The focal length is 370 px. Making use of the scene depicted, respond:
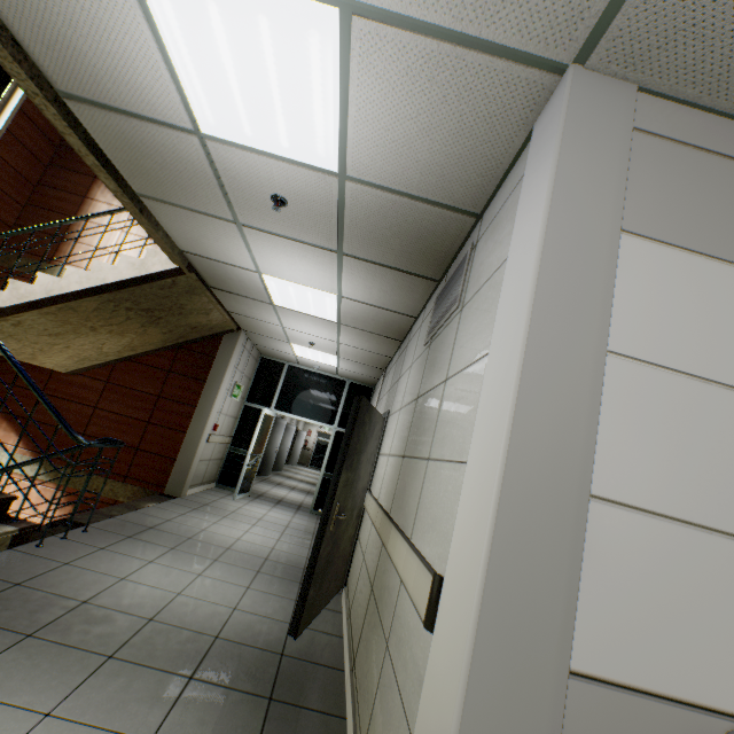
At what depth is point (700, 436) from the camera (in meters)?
1.25

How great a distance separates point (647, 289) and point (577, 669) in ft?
4.18

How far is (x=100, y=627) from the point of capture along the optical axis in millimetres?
2459

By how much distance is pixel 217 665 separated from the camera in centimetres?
241

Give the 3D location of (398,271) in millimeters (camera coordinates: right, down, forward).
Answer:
(303, -920, 3525)

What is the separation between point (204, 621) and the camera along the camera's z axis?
2.88m

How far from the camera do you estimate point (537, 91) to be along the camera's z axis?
65.5 inches

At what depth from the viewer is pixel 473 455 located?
1389 mm

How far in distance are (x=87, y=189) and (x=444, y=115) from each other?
890cm

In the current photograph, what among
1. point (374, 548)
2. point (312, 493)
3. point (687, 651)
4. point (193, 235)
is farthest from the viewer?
point (312, 493)

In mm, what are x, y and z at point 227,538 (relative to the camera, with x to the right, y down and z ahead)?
(-1913, 2354, 5039)

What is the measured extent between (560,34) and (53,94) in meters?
3.09

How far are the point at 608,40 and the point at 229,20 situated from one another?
165 cm

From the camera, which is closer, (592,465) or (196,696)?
(592,465)

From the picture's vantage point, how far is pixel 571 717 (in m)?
1.04

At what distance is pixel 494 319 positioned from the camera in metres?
1.67

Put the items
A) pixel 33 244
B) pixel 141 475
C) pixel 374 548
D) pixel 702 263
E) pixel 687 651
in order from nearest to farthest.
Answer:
pixel 687 651, pixel 702 263, pixel 374 548, pixel 141 475, pixel 33 244

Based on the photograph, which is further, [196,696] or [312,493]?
[312,493]

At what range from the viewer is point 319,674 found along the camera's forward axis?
8.55 feet

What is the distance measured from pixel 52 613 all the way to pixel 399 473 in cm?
255

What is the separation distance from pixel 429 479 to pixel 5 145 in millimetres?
9813

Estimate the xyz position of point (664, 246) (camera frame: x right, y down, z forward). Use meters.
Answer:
(1.14, -0.46, 1.41)

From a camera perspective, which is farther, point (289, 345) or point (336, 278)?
point (289, 345)
